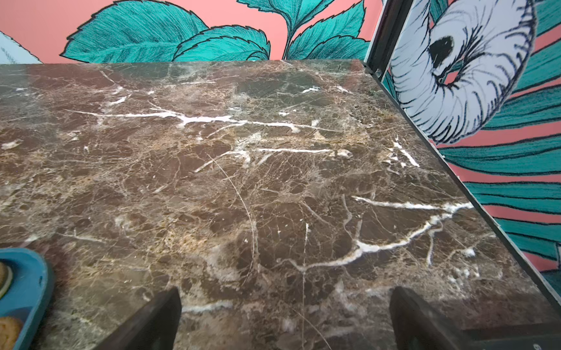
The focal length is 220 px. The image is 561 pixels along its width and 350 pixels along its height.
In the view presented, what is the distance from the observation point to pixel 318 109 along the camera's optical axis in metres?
0.280

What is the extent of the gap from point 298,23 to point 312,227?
34.9 centimetres

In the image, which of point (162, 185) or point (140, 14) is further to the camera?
point (140, 14)

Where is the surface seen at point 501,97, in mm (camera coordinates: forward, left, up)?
(251, -257, 84)

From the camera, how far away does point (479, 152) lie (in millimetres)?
275

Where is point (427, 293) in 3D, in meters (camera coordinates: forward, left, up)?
(0.152, -0.104, -0.078)

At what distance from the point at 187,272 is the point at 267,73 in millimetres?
271

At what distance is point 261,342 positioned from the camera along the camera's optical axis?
0.128 metres

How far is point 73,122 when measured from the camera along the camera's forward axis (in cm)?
23.1

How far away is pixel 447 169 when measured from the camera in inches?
9.05

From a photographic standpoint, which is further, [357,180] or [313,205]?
[357,180]

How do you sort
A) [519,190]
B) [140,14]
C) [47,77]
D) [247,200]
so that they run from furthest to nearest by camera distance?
[140,14] > [47,77] > [519,190] > [247,200]

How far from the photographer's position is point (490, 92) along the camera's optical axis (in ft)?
0.860

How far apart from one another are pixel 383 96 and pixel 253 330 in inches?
12.24

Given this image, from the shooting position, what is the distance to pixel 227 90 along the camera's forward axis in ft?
0.951

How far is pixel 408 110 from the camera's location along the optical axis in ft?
1.269

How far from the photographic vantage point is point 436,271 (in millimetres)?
162

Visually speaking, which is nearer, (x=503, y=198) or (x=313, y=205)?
(x=313, y=205)

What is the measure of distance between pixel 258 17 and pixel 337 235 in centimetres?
35.6

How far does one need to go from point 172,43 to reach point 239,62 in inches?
5.21

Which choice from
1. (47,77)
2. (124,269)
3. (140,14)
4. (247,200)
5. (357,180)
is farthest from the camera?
(140,14)

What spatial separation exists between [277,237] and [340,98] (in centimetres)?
21.2

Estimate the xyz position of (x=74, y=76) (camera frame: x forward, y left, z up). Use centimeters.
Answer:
(28.2, 26.5, 11.9)
